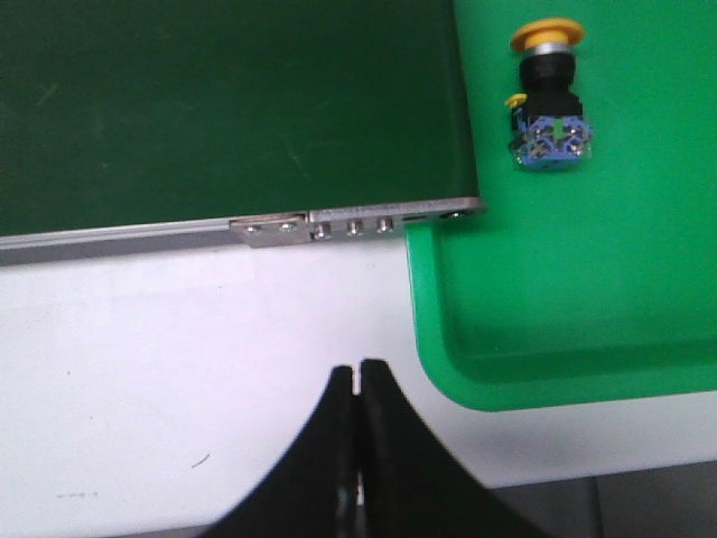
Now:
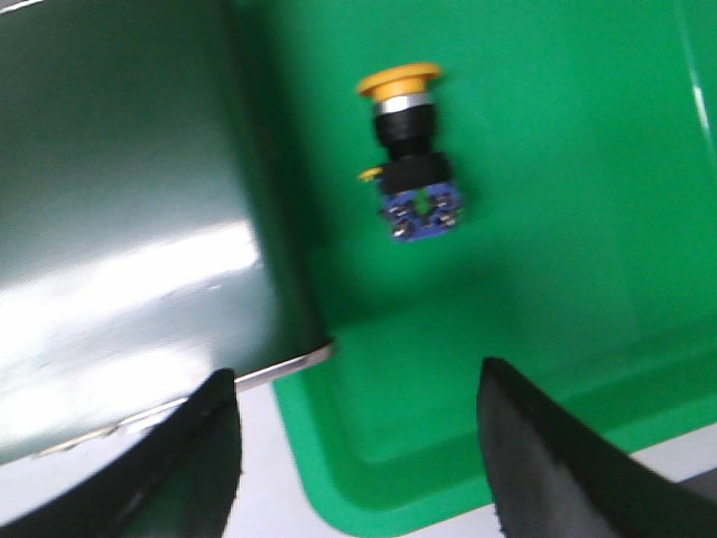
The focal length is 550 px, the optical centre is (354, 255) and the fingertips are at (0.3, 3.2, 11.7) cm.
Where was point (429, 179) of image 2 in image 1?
[567, 111]
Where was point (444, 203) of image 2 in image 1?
[577, 135]
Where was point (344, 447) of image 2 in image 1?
[455, 331]
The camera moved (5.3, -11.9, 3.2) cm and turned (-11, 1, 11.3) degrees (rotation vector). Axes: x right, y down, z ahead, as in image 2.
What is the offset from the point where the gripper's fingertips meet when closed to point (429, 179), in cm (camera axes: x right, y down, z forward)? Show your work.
Match in image 1: (567, 111)
Lens distortion: small
Without the rotation = (567, 111) rotated by (11, -1, -11.3) degrees = (527, -50)
Parallax in y = -50 - 179 = -229 px
Pixels from centre = -50 - 255 = -305 px
Depth = (focal length · move down - pixels from centre · move ahead) / parallax = (550 · (-11.9) - (-305) · 3.2) / (-229) = (-6545 - (-976)) / (-229) = -5569 / (-229) = 24.3 cm
Right of the camera = (x - centre x) · depth / focal length = (429 - 354) · 24.3 / 550 = 3.3 cm
Down from the camera = (y - centre y) · depth / focal length = (179 - 255) · 24.3 / 550 = -3.4 cm
From the fingertips = (right, down, depth) - fingertips = (3.3, -3.4, 24.3) - (0.3, 3.2, 11.7) = (3.0, -6.6, 12.6) cm
Is that point where the fingertips would close? no
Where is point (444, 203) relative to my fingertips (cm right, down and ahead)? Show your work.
Match in image 1: (577, 135)
Lens distortion: small
Without the rotation = (577, 135) rotated by (11, -1, -11.3) degrees = (541, -25)
Parallax in y = -25 - 203 = -228 px
Pixels from centre = -25 - 255 = -280 px
Depth = (focal length · move down - pixels from centre · move ahead) / parallax = (550 · (-11.9) - (-280) · 3.2) / (-228) = (-6545 - (-896)) / (-228) = -5649 / (-228) = 24.8 cm
Right of the camera = (x - centre x) · depth / focal length = (444 - 354) · 24.8 / 550 = 4.1 cm
Down from the camera = (y - centre y) · depth / focal length = (203 - 255) · 24.8 / 550 = -2.3 cm
From the fingertips = (right, down, depth) - fingertips = (4.1, -2.3, 24.8) - (0.3, 3.2, 11.7) = (3.8, -5.5, 13.1) cm
Is that point where the fingertips would close? no
